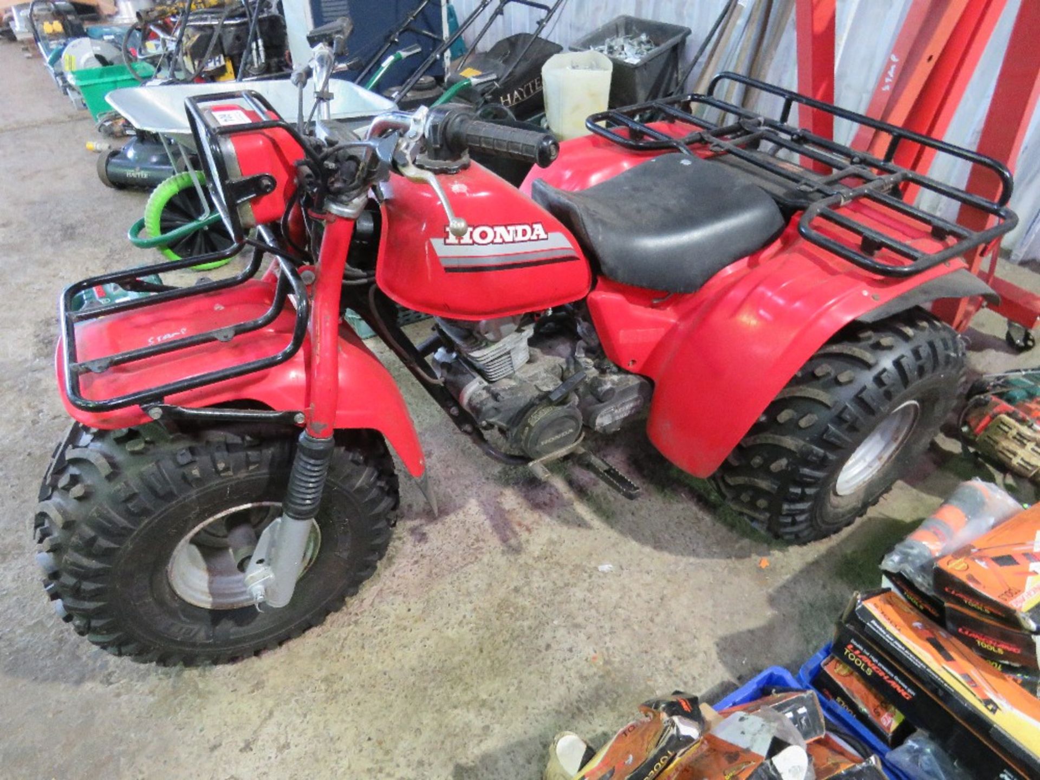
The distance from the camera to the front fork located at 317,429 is 1.16m.
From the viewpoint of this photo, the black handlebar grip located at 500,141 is 1.01m away.
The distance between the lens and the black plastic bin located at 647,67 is 2.58m.
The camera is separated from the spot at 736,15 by 2.49m.
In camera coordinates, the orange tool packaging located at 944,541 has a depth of 1.40m.
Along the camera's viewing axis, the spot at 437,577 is 1.56m out.
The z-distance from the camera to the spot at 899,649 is 1.23m.
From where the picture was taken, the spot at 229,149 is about 1.03m away.
